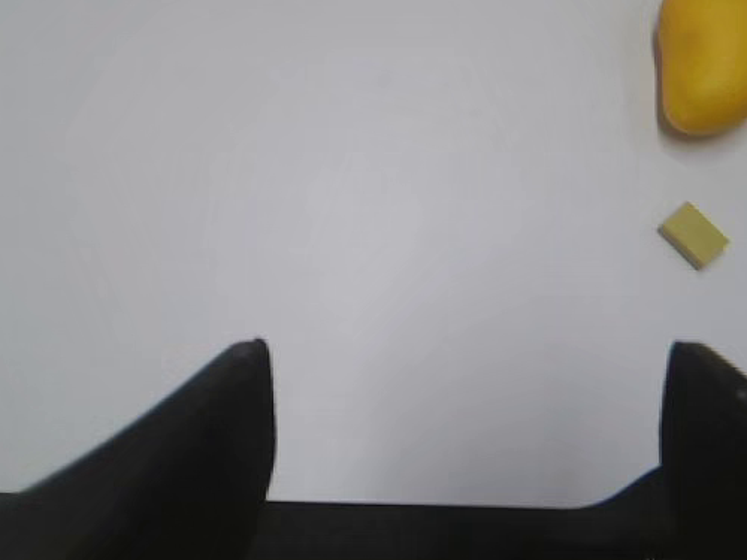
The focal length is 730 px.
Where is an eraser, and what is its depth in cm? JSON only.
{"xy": [692, 235], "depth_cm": 39.9}
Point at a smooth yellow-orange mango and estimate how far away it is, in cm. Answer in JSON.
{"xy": [719, 8], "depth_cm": 40.4}
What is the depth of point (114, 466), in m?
0.081
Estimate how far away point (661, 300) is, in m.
0.396
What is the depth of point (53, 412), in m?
0.365
